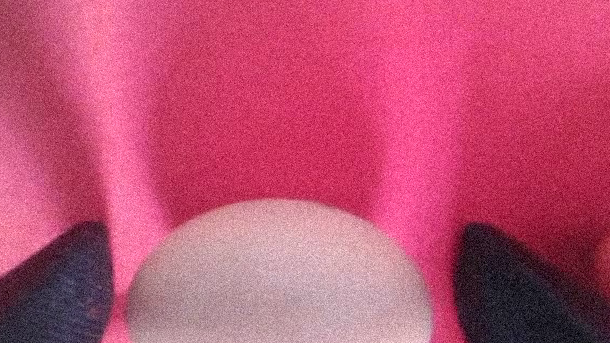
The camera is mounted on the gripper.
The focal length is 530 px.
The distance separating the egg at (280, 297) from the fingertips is 3.2 cm.
